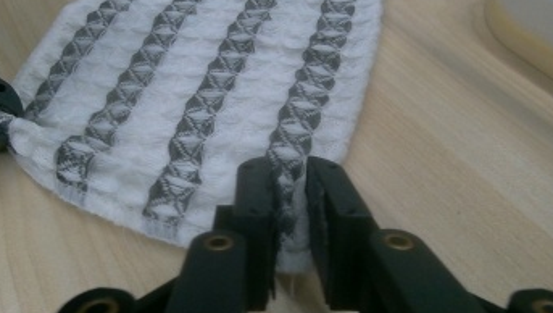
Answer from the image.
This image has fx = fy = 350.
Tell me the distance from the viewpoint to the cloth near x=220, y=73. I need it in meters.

Its depth is about 0.138m.

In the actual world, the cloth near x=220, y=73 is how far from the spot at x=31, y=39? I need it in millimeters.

Roughly 97mm in a straight line.

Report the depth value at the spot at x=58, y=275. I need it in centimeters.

I'd estimate 10.2cm.

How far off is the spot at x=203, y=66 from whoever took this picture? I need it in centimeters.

I'd estimate 14.0cm.

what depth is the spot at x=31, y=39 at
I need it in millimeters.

The depth is 157mm.

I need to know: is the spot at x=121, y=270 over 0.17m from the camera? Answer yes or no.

no

